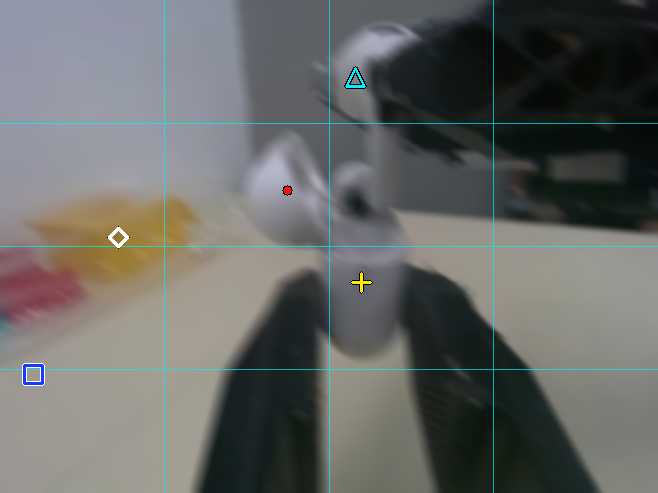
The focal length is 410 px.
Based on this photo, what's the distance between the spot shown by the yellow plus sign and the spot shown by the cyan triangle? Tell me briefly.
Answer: Just about 4.0 centimetres.
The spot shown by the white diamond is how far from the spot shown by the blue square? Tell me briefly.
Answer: Estimated: 17.4 centimetres.
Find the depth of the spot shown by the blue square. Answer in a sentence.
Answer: I'd say 32.5 centimetres.
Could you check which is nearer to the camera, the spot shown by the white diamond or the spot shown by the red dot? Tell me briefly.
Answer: The spot shown by the red dot, I think.
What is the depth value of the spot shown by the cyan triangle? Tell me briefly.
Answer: Somewhere near 7.6 centimetres.
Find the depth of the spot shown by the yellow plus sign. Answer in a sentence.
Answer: It's 8.2 centimetres away.
